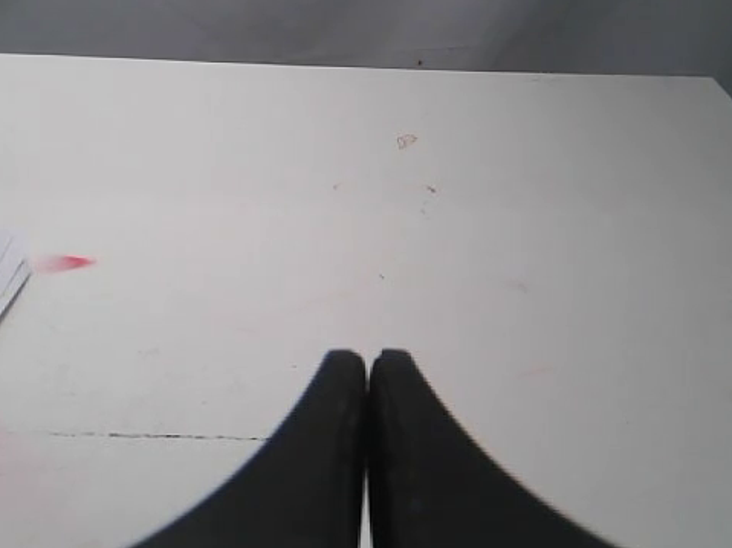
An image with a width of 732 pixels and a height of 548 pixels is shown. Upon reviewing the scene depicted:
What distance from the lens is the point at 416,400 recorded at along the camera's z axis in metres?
0.099

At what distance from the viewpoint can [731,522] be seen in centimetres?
30.9

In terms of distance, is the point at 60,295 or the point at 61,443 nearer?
the point at 61,443

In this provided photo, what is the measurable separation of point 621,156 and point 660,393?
0.743 ft

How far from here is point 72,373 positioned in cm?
35.3

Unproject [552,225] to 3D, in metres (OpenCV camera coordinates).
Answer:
(0.115, -0.030, 0.466)

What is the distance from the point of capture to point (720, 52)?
2.809ft

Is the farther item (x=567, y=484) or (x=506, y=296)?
(x=506, y=296)

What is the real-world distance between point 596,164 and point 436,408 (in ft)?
1.522

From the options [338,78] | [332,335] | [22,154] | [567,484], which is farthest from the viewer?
[338,78]

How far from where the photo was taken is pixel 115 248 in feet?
1.398

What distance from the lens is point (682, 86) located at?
63.1cm

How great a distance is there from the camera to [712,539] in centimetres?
30.4

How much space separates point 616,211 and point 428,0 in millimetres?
459

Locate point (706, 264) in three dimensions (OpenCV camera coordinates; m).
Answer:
(0.197, -0.006, 0.441)

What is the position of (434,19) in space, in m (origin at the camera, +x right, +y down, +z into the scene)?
(0.079, -0.293, 0.854)

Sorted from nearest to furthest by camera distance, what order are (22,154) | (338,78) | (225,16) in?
(22,154) < (338,78) < (225,16)

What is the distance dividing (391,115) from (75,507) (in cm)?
36.7

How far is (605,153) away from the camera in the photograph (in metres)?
0.538

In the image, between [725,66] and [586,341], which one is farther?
[725,66]

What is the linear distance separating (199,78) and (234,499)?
57.1 cm

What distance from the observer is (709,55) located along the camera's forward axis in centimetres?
85.9

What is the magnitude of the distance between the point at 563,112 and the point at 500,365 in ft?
0.948
